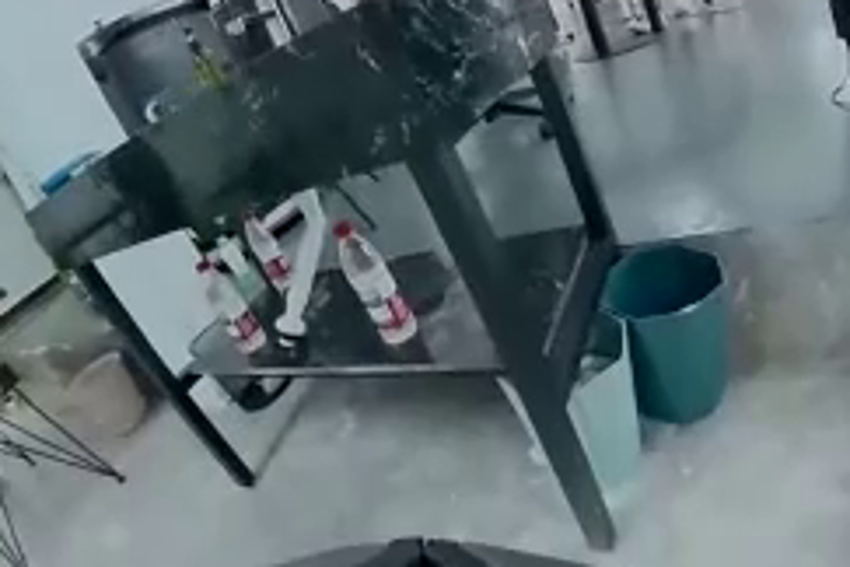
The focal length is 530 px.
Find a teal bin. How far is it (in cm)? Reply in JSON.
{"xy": [669, 288], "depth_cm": 98.8}
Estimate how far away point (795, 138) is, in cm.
108.1
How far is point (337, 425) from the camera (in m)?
1.429
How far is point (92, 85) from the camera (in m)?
1.531
